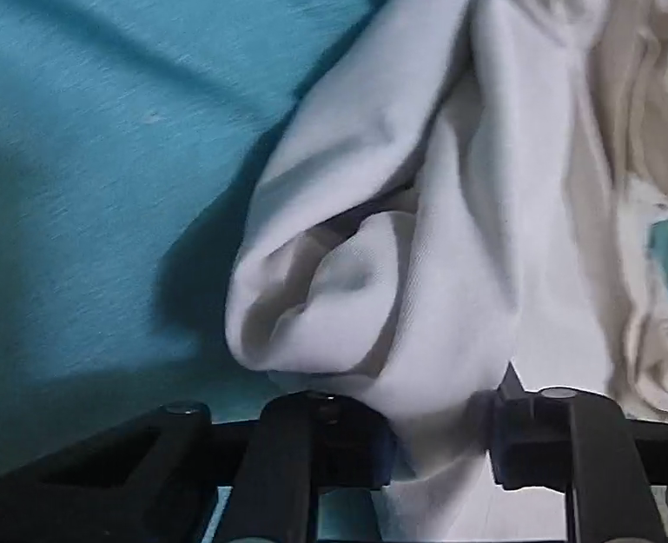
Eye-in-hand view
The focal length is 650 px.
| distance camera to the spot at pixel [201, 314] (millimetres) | 168 |
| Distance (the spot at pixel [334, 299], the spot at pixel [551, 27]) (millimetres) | 110 |
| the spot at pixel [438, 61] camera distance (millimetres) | 169 |
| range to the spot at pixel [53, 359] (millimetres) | 141 |
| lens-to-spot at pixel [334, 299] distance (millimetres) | 123 |
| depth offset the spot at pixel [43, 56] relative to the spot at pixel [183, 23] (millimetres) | -24 |
